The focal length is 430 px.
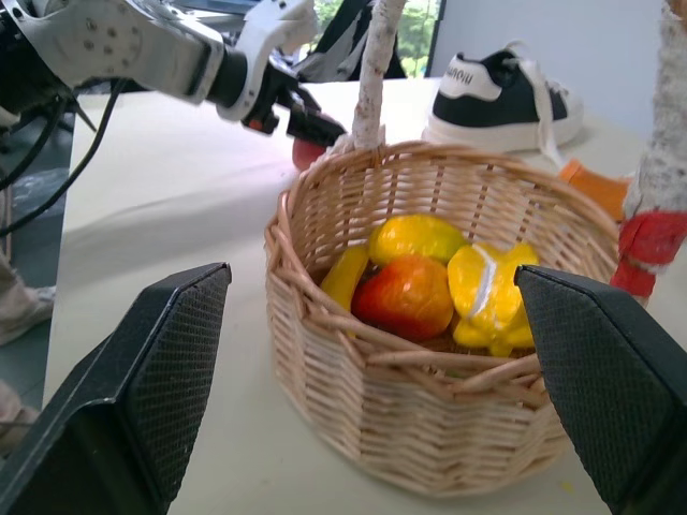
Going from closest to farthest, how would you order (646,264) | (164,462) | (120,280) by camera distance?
(164,462) < (646,264) < (120,280)

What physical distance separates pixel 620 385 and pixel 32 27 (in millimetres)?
328

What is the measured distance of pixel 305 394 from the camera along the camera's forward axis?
20.6 cm

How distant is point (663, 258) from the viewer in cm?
14.1

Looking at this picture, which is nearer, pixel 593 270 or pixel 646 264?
pixel 646 264

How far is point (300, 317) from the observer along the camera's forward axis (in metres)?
0.17

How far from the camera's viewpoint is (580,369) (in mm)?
76

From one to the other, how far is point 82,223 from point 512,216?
0.35 meters

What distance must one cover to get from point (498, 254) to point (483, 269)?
20 mm

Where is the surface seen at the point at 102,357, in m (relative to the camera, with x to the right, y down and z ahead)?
(-0.034, 0.015, 0.061)

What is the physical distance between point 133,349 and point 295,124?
336 millimetres

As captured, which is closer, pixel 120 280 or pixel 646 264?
pixel 646 264

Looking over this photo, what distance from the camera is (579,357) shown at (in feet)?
0.25

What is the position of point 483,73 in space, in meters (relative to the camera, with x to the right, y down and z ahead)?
(0.169, -0.213, 0.490)

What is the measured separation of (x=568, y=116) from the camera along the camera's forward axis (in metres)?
0.56

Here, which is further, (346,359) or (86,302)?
(86,302)

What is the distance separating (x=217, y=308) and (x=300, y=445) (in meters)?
0.15

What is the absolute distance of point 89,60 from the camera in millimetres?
272

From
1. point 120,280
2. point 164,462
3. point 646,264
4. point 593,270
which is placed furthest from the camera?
point 120,280

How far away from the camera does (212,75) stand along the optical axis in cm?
31.5

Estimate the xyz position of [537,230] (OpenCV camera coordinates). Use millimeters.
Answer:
(131, -17, 278)

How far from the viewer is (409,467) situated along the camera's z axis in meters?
0.19

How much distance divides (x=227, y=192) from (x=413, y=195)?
19.6cm
